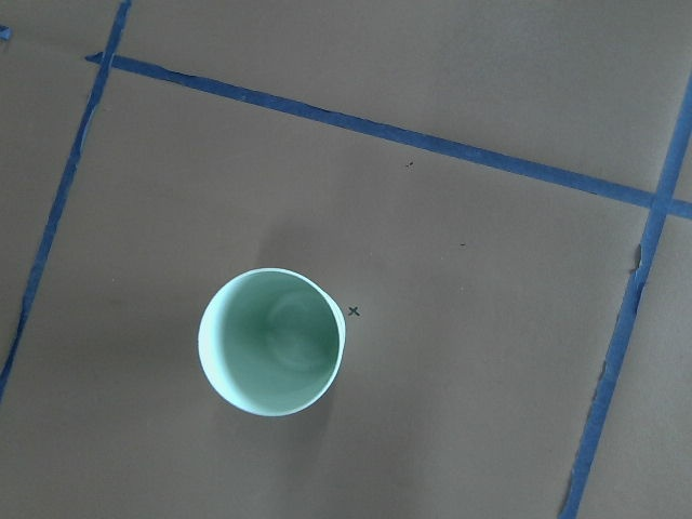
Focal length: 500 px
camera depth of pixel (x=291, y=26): 35.6 centimetres
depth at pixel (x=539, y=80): 32.9 centimetres
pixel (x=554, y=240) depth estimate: 32.2 centimetres
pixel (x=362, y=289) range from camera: 33.7 centimetres
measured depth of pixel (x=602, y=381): 31.2 centimetres
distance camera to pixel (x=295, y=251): 34.5 centimetres
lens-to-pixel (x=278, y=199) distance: 35.0 centimetres
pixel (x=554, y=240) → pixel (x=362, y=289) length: 12.8 centimetres
